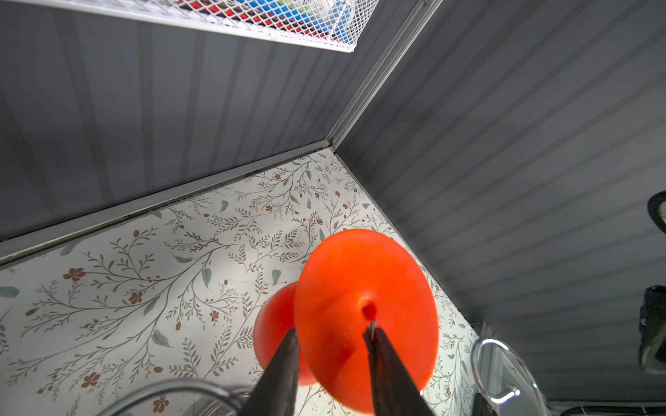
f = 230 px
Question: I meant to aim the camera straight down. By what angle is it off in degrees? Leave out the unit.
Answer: 46

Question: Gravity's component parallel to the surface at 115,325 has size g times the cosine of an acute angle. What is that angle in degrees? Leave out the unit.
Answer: 90

